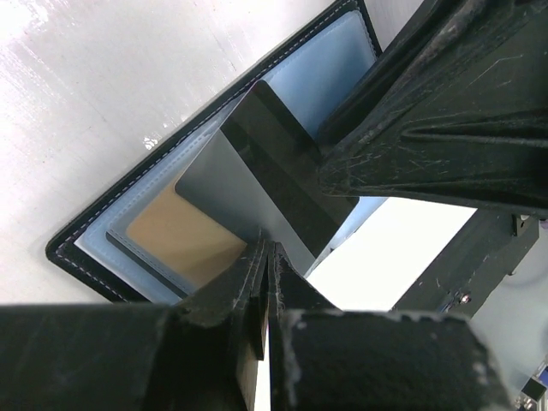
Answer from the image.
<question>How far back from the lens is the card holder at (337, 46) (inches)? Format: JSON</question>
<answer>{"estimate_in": 5.7}</answer>
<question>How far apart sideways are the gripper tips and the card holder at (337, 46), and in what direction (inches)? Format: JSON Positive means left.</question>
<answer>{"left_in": -1.2}</answer>
